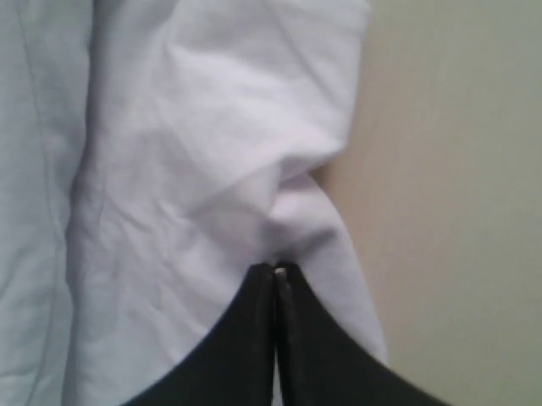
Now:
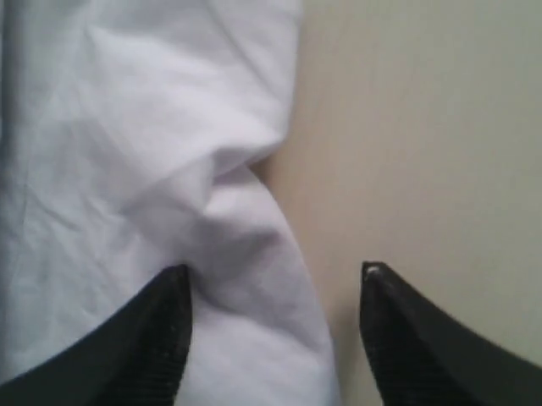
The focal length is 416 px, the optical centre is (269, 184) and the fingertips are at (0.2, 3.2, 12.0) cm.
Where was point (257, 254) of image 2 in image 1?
[314, 255]
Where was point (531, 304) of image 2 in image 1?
out of view
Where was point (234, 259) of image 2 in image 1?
[292, 259]
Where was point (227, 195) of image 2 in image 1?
[290, 199]
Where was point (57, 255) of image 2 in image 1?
[128, 255]
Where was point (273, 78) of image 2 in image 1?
[337, 91]
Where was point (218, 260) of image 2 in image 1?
[279, 259]
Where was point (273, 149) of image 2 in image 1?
[334, 156]
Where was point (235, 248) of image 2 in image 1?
[295, 248]
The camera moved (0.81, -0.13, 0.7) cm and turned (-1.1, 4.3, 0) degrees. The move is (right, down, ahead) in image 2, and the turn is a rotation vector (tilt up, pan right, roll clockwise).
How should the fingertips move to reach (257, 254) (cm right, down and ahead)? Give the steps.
Match in image 1: (314, 255)
Lens distortion: small
With the camera's turn undone = (314, 255) rotated by (1.1, -4.3, 0) degrees = (283, 246)
Shift in x = 283 - 257 = 26 px
Pixels from centre = 283 - 269 = 14 px
Depth = (focal length * move right - pixels from centre * move ahead) / shift = (416 * 0.81 - 14 * 0.7) / 26 = (336.96 - 9.8) / 26 = 327.16 / 26 = 12.6 cm
Right of the camera = (x - centre x) * depth / focal length = (257 - 269) * 12.6 / 416 = -0.4 cm
Down from the camera = (y - centre y) * depth / focal length = (254 - 184) * 12.6 / 416 = 2.1 cm
Offset = (right, down, depth) - fingertips = (-0.4, 2.1, 12.6) - (0.2, 3.2, 12.0) = (-0.6, -1.1, 0.6) cm
Between the fingers? maybe
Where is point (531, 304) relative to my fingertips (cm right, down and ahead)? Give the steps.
Match in image 1: out of view, so can't triangulate
Depth by eye: about 13.3 cm
Right of the camera = (x - centre x) * depth / focal length = (531 - 269) * 13.3 / 416 = 8.4 cm
Down from the camera = (y - centre y) * depth / focal length = (304 - 184) * 13.3 / 416 = 3.8 cm
Offset = (right, down, depth) - fingertips = (8.4, 3.8, 13.3) - (0.2, 3.2, 12.0) = (8.2, 0.6, 1.3) cm
Between the fingers? no
